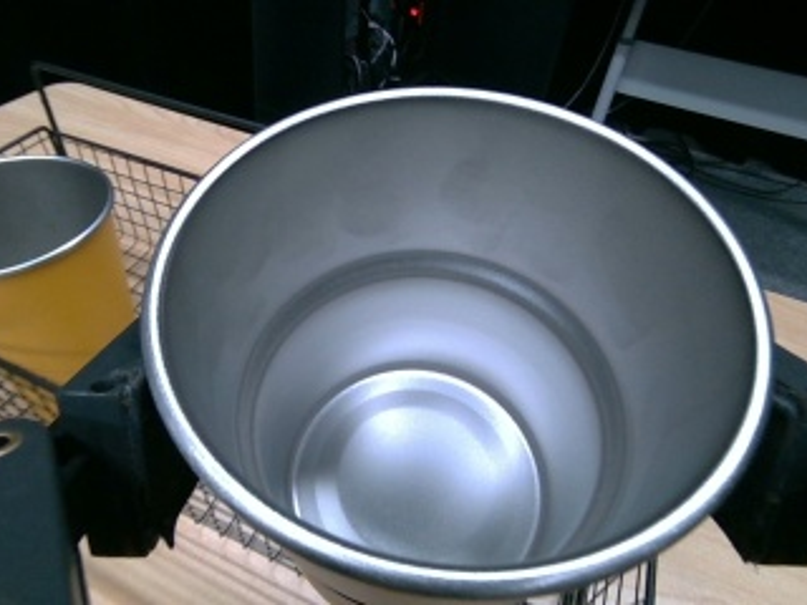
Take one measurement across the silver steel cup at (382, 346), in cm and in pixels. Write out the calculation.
Physical size ≈ 7.4 cm
Edges: (145, 346), (770, 346)
Size in the image = 770 − 145 = 625 px
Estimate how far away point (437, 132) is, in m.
0.09
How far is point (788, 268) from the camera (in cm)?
141.6
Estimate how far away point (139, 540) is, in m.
0.07
